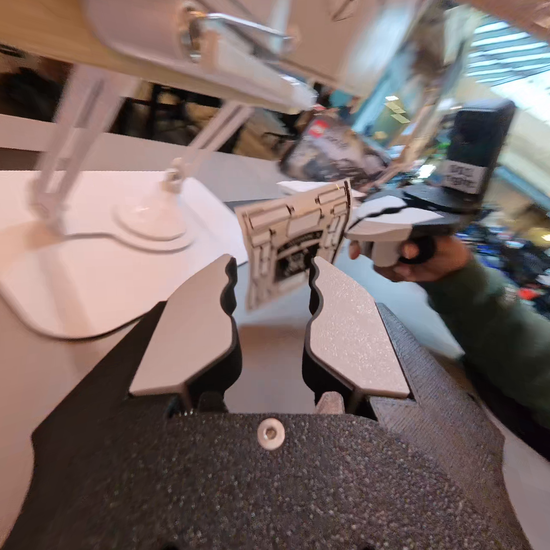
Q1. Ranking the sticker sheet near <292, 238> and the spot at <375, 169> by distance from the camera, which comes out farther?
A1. The spot at <375, 169> is the farther one.

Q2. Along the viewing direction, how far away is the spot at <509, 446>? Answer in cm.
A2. Roughly 28.2 centimetres.

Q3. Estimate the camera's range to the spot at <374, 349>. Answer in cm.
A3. Roughly 7.3 centimetres.

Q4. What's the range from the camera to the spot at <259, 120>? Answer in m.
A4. About 4.240 metres from the camera.

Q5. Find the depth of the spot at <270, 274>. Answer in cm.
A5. Around 18.1 centimetres.

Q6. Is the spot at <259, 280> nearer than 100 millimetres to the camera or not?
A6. no

